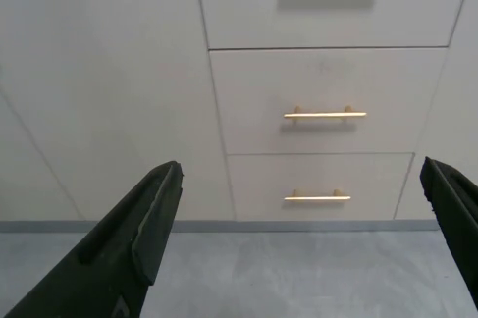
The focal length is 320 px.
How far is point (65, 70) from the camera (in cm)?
59.4
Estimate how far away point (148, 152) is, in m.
0.73
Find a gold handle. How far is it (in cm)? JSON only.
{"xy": [338, 196], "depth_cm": 83.9}
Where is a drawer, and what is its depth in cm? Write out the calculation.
Pixel: (366, 176)
Opposite edges: (233, 188), (402, 186)
Size in the image = √((402 - 233)² + (188 - 186)²) = 169 px
Actual size ≈ 43.6 cm
Depth = focal length × actual size / size in the image = 320 × 43.6 / 169 = 82.6 cm
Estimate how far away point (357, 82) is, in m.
0.62
